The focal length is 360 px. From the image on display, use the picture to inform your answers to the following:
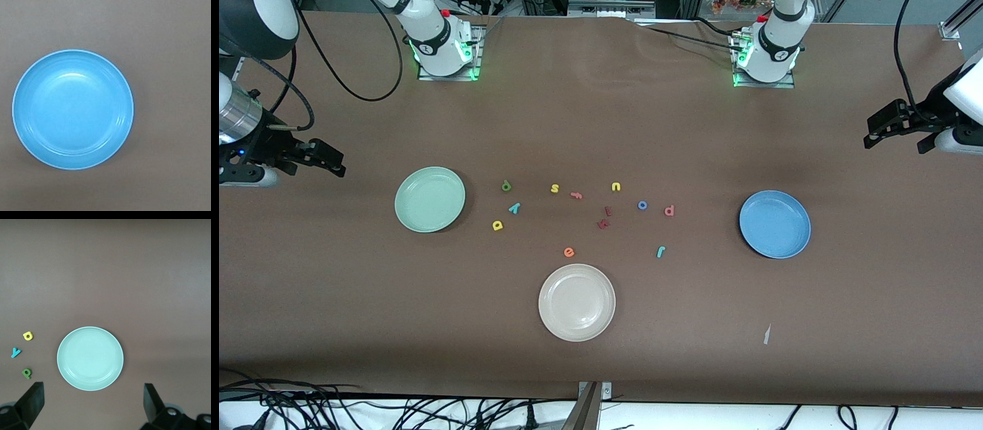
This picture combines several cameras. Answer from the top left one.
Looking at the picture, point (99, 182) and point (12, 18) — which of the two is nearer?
point (12, 18)

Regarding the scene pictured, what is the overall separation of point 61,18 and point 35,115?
16.7cm

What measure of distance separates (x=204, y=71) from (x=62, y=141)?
27.0 centimetres

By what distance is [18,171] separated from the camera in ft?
1.98

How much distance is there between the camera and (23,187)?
0.61m

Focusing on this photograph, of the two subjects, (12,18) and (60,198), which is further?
(60,198)

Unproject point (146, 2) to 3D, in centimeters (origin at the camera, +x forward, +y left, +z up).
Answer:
(59.8, -6.7, 17.1)

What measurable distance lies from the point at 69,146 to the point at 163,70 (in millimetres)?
204

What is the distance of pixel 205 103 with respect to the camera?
63.0cm

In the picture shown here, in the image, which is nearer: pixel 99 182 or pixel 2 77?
pixel 2 77

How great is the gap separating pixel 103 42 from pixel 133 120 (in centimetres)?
14.1

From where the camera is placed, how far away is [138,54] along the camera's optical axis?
606mm

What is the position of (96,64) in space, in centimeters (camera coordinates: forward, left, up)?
(58.4, 1.6, 6.6)

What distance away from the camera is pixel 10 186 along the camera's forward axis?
60.4 cm

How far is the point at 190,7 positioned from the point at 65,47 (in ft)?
0.72

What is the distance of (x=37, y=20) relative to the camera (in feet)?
1.90

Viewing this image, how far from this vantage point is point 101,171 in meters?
0.62

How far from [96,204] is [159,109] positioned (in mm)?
200

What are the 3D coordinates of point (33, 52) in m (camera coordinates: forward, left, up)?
(0.584, 0.120, 0.087)

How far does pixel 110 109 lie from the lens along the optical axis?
60.2 cm

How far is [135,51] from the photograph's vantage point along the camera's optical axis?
23.82 inches
